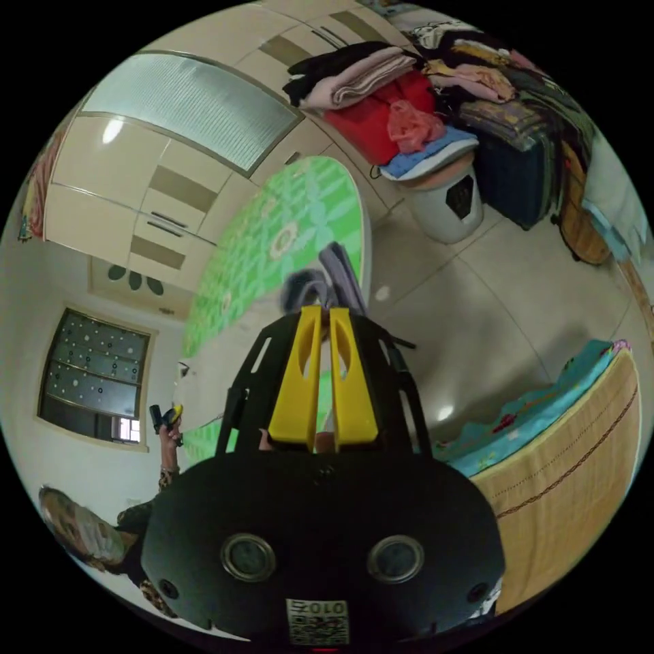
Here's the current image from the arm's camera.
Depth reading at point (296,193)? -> 30.4 cm
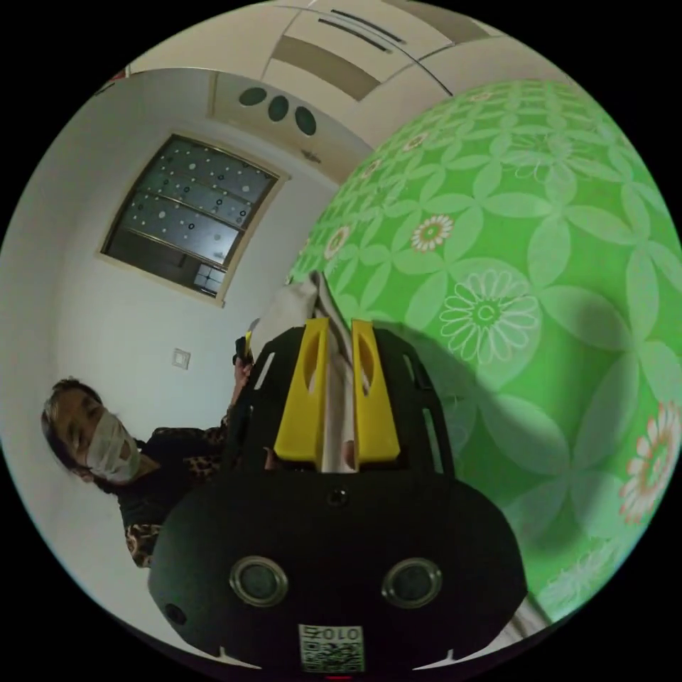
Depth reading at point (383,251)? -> 22.6 cm
